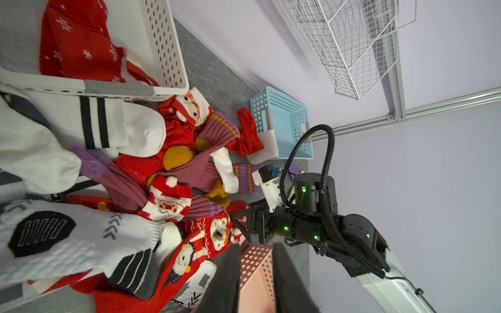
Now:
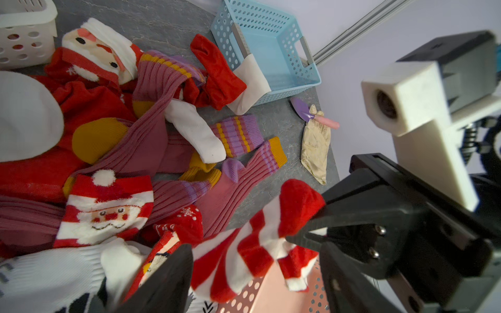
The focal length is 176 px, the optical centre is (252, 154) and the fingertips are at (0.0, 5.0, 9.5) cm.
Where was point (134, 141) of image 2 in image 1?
[193, 165]
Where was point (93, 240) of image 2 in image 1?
[155, 218]
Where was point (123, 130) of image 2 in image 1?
[191, 156]
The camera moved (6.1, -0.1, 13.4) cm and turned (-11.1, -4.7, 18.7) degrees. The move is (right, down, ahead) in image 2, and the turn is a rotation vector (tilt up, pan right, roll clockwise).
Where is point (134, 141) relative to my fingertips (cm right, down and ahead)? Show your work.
Same point in image 1: (193, 165)
Lens distortion: small
Corrected for the turn = (193, 165) rotated by (11.1, 4.7, -18.7) degrees = (210, 147)
Shift in x = 210 - 134 = 76 px
Pixels from centre = 210 - 252 = -42 px
Depth = (focal length * move right - pixels from centre * move ahead) / shift = (176 * 6.1 - (-42) * 13.4) / 76 = (1073.6 - (-562.8)) / 76 = 1636.4 / 76 = 21.5 cm
Right of the camera: about -14.4 cm
Down from the camera: about -1.4 cm
Offset = (right, down, depth) - fingertips = (-14.4, -1.4, 21.5) - (0.0, 5.0, 9.5) = (-14.4, -6.4, 12.0) cm
Between the fingers? no
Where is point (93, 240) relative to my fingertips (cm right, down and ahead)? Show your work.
Same point in image 1: (155, 218)
Lens distortion: small
Corrected for the turn = (155, 218) rotated by (11.1, 4.7, -18.7) degrees = (196, 203)
Shift in x = 196 - 93 = 103 px
Pixels from centre = 196 - 252 = -56 px
Depth = (focal length * move right - pixels from centre * move ahead) / shift = (176 * 6.1 - (-56) * 13.4) / 103 = (1073.6 - (-750.4)) / 103 = 1824 / 103 = 17.7 cm
Right of the camera: about -16.0 cm
Down from the camera: about 8.1 cm
Offset = (right, down, depth) - fingertips = (-16.0, 8.1, 17.7) - (0.0, 5.0, 9.5) = (-16.0, 3.1, 8.2) cm
Between the fingers? no
